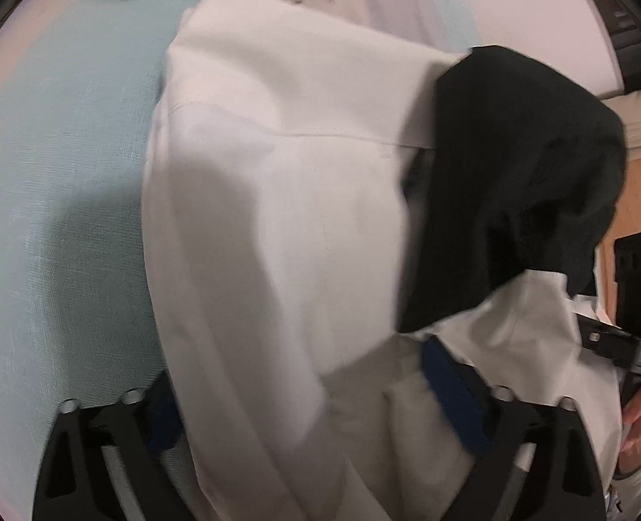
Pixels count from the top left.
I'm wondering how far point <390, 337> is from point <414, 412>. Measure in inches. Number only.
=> 1.4
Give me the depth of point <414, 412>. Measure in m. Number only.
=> 0.092
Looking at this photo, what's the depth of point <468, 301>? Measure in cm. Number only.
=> 10.0
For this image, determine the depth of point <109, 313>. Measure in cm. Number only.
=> 7.5
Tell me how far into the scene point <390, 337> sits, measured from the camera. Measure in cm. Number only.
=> 10.9
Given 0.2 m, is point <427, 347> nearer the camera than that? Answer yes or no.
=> yes
